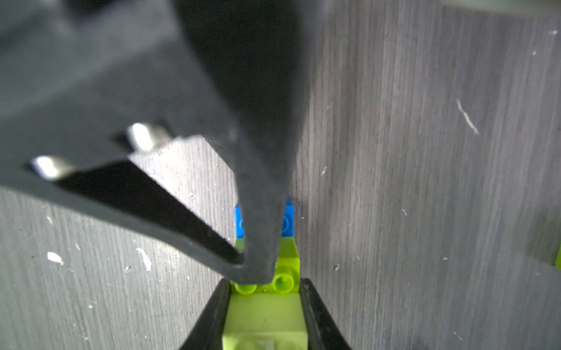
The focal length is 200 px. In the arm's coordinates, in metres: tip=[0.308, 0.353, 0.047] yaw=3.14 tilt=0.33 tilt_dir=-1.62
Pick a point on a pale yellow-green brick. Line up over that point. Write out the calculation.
Pale yellow-green brick: pixel (264, 315)
Going straight down, the gripper lands at: (272, 288)
Offset right in the image ≈ -0.004 m
Offset up in the image ≈ 0.001 m
Image right, in the arm's axes = (cos(yaw), sin(yaw)) = (cos(3.14), sin(3.14)) = (-1.000, 0.002)
Image up, in the arm's axes = (-sin(yaw), cos(yaw)) = (-0.002, -1.000)
Move = offset right × image right + offset up × image up = -0.004 × (-1.000, 0.002) + 0.001 × (-0.002, -1.000) = (0.004, -0.001) m
Target = tip + move = (0.308, 0.353) + (0.004, -0.001) = (0.312, 0.352) m
Length of the move = √(0.004² + (-0.001)²) = 0.004 m
Lined up before the move (within 0.02 m)? 0.004 < 0.02, so yes
